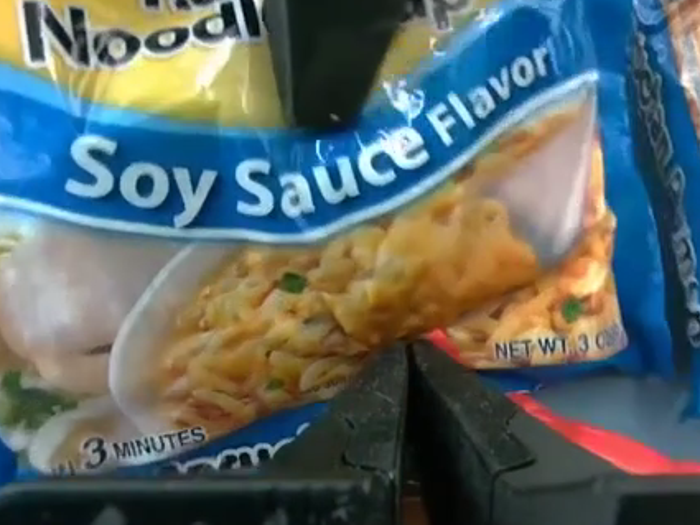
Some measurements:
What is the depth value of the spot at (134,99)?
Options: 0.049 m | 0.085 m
0.085 m
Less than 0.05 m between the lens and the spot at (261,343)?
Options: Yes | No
No
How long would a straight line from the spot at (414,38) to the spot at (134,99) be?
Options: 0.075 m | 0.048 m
0.048 m
